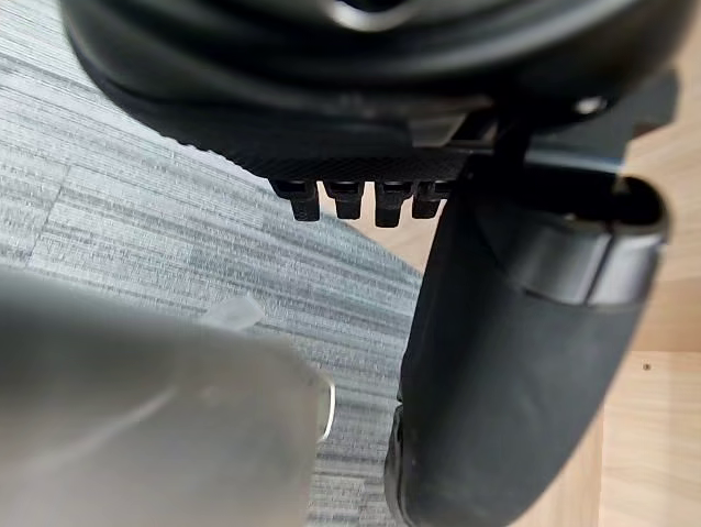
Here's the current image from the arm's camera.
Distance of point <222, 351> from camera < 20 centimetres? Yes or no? Yes.
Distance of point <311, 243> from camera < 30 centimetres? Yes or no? No.
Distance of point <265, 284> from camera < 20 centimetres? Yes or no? No.
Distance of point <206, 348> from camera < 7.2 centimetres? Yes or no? No.
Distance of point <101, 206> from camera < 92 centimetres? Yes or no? Yes.
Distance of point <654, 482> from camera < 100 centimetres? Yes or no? Yes.
